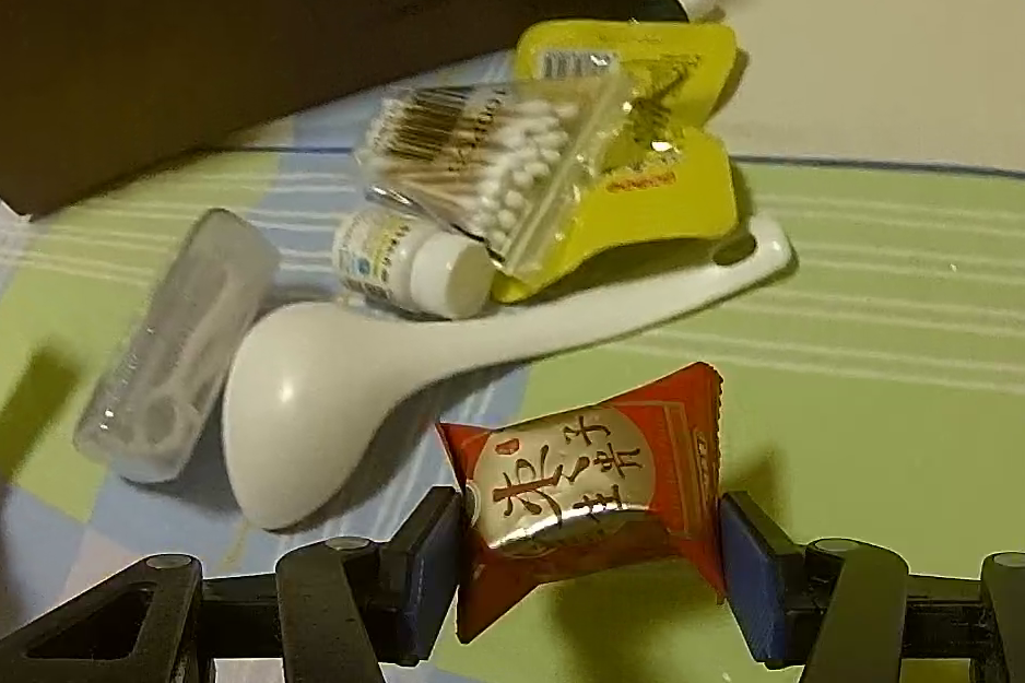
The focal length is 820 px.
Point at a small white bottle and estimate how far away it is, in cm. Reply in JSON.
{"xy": [401, 260], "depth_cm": 24.0}
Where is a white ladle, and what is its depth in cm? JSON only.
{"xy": [316, 378], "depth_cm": 22.1}
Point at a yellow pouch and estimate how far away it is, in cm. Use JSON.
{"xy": [668, 171], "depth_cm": 24.2}
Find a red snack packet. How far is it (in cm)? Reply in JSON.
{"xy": [613, 482], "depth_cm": 13.3}
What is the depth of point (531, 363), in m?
0.239
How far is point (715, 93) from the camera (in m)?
0.268
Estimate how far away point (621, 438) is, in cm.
13.9
